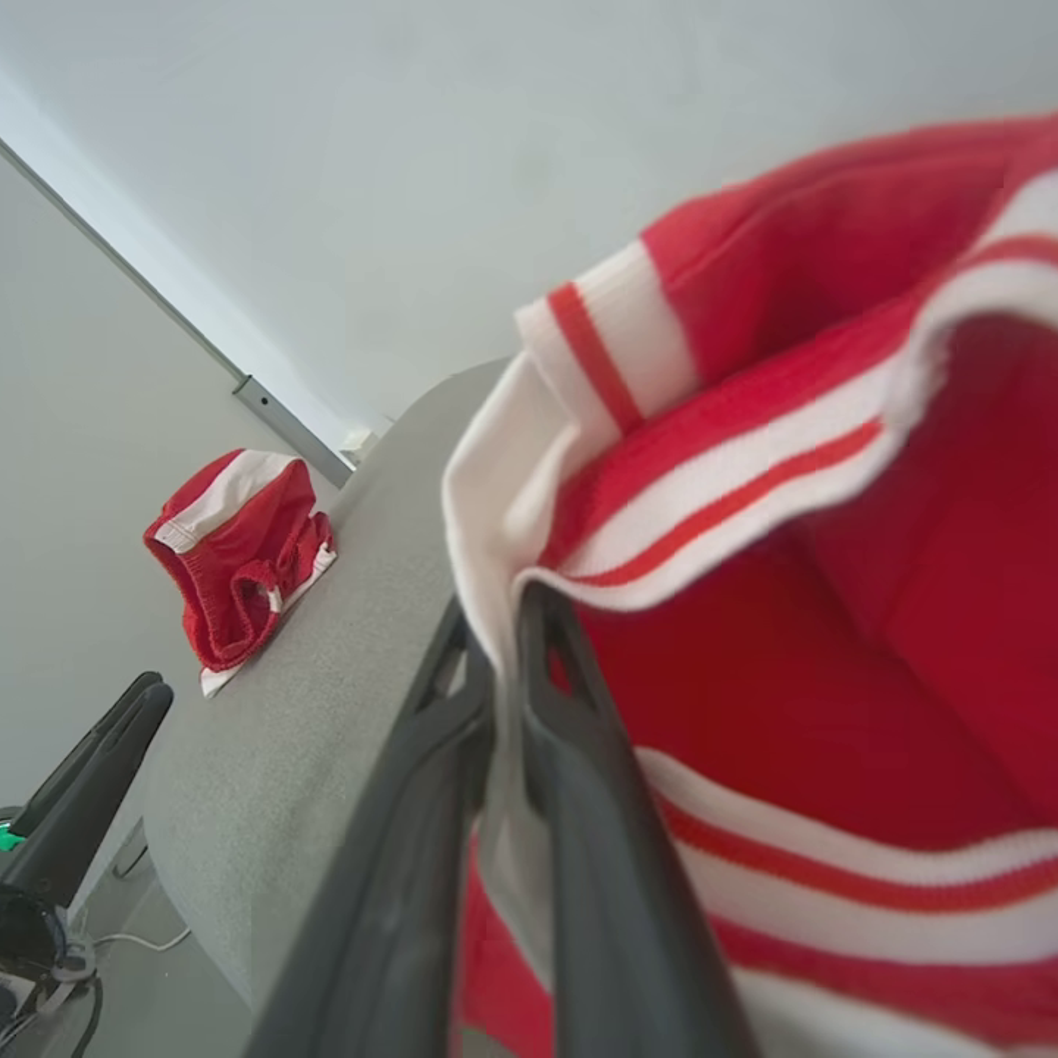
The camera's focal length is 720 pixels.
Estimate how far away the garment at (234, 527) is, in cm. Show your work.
Physical size ~ 12.6 cm
Endpoints: (210, 465), (275, 630)
Size in pixels = sqrt((275 - 210)**2 + (630 - 465)**2) = 177 px
Depth = focal length * physical size / size in pixels = 720 * 12.6 / 177 = 51.3 cm
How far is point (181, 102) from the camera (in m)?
0.762
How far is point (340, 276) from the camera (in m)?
0.883
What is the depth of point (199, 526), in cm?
48.1
